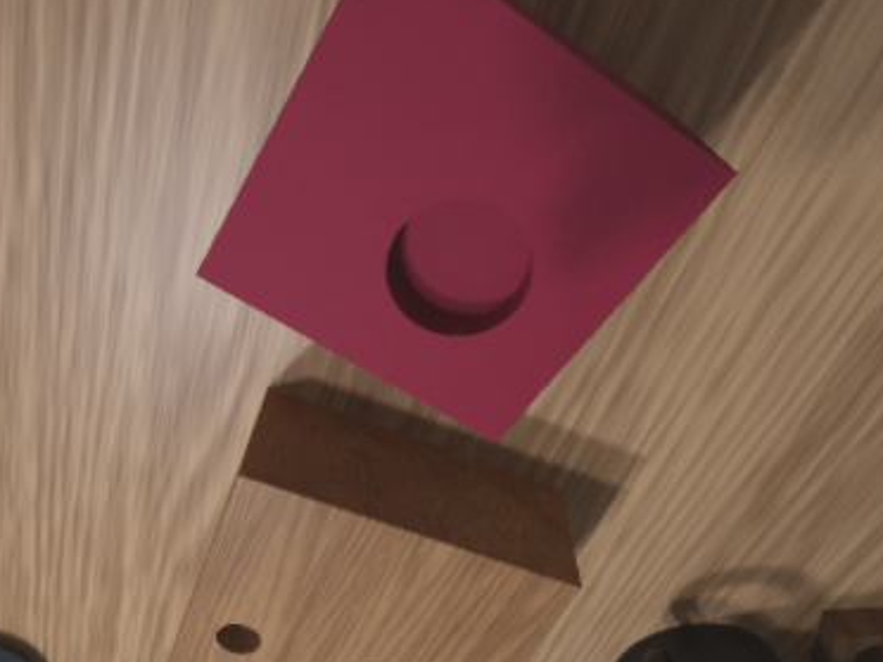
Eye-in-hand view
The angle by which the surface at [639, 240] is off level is 0°.
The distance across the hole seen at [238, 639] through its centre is 0.018 meters.
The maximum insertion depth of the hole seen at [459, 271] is 0.011 meters.
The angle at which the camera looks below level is 62°.
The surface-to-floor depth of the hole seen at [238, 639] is 0.012 meters.
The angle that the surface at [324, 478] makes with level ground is 90°.
